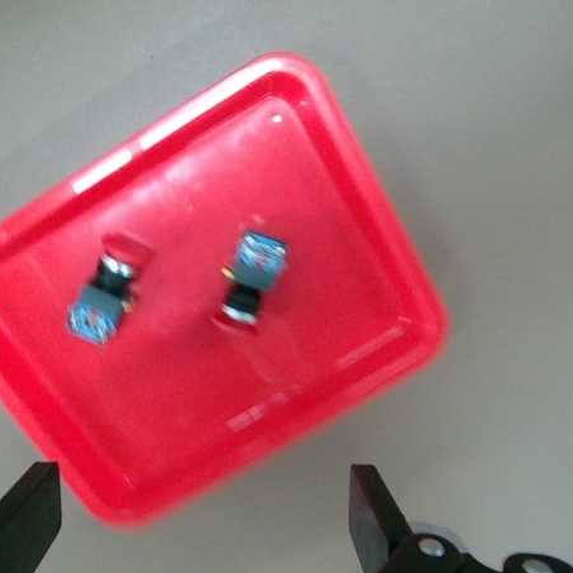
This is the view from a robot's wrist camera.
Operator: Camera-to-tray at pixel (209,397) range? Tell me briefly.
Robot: The camera is 41.4 cm from the tray.
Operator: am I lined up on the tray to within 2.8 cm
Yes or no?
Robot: no
